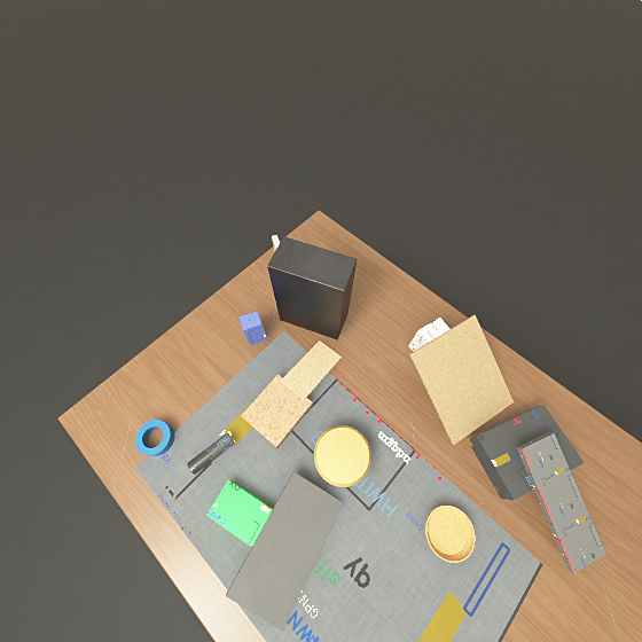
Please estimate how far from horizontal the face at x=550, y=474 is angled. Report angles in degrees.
20

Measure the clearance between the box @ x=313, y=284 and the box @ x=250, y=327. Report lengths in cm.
3.3

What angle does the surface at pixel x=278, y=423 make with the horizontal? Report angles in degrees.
0

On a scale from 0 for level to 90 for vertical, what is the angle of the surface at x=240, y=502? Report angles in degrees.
0

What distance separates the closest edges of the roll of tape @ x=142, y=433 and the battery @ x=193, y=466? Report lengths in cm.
4.1

